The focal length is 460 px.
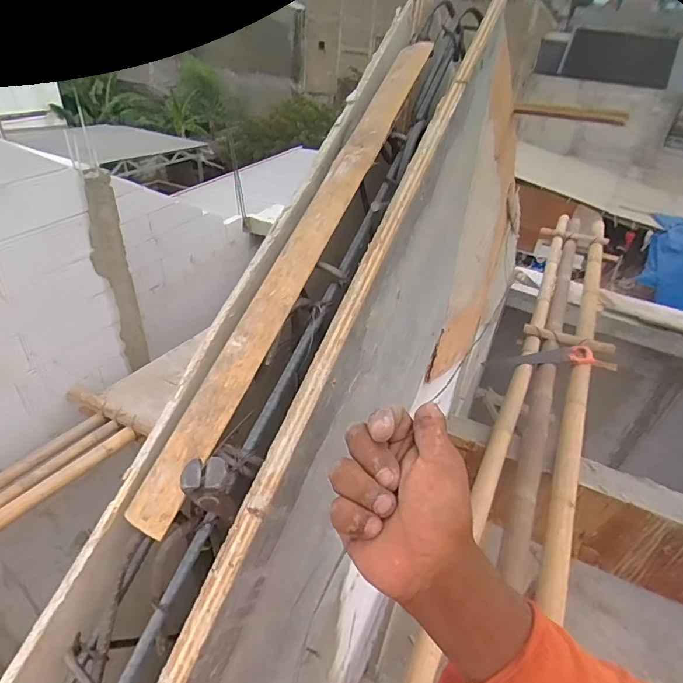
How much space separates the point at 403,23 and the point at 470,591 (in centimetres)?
57.2

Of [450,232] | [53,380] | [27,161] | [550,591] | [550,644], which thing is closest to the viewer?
[550,644]

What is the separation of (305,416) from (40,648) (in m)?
0.23

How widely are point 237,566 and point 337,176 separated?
0.33 metres

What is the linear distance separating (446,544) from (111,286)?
2290 millimetres

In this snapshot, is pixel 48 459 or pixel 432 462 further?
pixel 48 459

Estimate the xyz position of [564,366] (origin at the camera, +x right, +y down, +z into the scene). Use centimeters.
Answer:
(100.4, 11.5, 209.4)

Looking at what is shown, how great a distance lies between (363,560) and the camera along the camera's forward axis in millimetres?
292

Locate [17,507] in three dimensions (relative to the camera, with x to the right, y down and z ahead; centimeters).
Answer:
(-118.9, 61.0, 170.5)

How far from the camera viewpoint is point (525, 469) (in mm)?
1697

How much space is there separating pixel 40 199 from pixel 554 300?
243.7 cm

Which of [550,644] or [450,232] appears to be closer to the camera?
[550,644]

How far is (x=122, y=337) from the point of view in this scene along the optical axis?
2.36 m

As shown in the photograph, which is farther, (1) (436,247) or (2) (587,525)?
(2) (587,525)

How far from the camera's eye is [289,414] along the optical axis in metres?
0.34

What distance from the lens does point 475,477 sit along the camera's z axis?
1.77 meters

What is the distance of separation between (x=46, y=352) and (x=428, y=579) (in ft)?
7.31

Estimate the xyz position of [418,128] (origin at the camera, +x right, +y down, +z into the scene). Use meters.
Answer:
(0.076, -0.209, 0.455)

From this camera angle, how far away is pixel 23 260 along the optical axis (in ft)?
6.05

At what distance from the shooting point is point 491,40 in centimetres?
50.7

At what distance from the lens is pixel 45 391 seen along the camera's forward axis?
2069 millimetres

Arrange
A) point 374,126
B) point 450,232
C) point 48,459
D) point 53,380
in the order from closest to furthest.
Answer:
point 374,126, point 450,232, point 48,459, point 53,380

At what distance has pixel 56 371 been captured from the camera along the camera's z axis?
2.10 meters
